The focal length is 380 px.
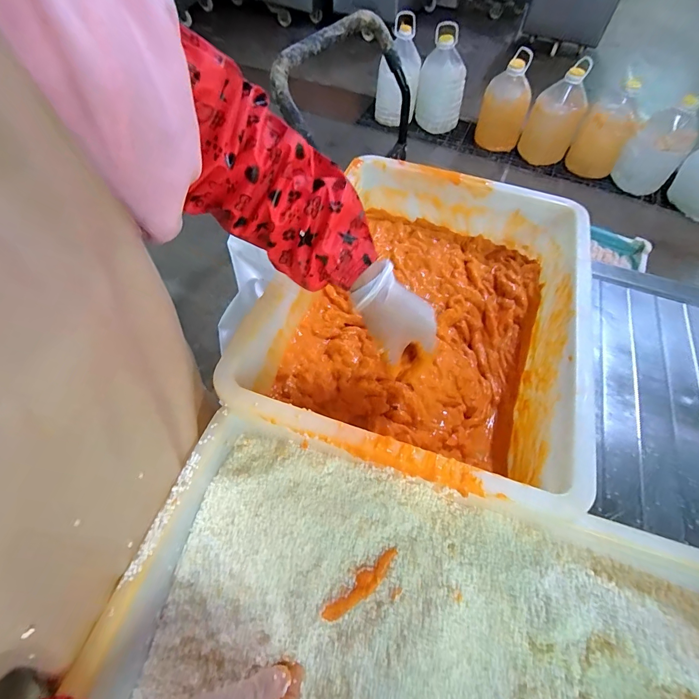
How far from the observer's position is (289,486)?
39.6 centimetres

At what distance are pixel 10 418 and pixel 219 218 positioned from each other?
0.883 feet

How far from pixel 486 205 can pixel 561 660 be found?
0.59 metres

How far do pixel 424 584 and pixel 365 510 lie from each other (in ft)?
0.28

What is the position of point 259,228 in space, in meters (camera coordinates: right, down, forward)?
(-0.089, -0.120, 0.377)

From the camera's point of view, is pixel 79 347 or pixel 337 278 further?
pixel 337 278

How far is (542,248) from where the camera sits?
2.114 ft

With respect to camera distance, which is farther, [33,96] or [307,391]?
[307,391]

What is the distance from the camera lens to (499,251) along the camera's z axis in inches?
25.79

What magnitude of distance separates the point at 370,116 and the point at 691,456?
2658 millimetres

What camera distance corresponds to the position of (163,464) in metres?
0.32

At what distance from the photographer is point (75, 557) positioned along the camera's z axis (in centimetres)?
22.5

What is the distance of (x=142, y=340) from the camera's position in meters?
0.26

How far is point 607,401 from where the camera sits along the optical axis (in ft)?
1.86

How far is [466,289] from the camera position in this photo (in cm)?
60.7

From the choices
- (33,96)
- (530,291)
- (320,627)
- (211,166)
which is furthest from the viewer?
(530,291)

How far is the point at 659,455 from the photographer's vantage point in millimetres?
525

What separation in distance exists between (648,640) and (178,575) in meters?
0.41

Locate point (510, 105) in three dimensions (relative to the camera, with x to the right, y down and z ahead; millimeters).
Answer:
(948, -1435, 2232)

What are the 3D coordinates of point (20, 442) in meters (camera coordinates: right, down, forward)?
(-0.146, 0.041, 0.169)

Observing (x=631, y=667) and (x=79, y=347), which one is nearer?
(x=79, y=347)

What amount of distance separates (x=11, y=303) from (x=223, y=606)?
331 millimetres

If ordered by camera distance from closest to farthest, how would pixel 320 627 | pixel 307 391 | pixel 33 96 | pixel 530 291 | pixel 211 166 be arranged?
1. pixel 33 96
2. pixel 211 166
3. pixel 320 627
4. pixel 307 391
5. pixel 530 291
